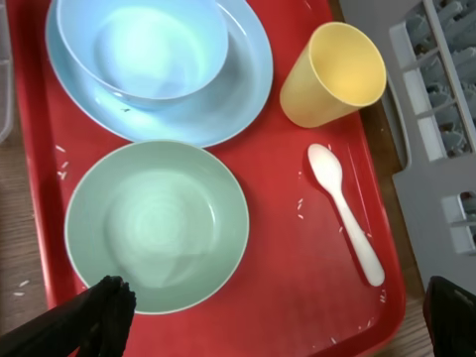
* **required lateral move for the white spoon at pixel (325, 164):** right
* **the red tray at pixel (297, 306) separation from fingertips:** 215mm
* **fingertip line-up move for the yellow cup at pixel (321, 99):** right by 36mm, then up by 14mm
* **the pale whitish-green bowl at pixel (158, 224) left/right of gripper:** left
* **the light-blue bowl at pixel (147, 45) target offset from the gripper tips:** left by 117mm, then up by 55mm, then forward by 237mm
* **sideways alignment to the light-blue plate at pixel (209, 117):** left by 63mm
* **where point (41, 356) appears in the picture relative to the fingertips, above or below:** below
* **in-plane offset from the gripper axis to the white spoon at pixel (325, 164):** right by 48mm, then down by 58mm
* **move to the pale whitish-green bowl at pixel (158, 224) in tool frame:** left by 97mm, then down by 74mm, then forward by 146mm
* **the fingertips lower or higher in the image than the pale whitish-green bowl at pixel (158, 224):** lower
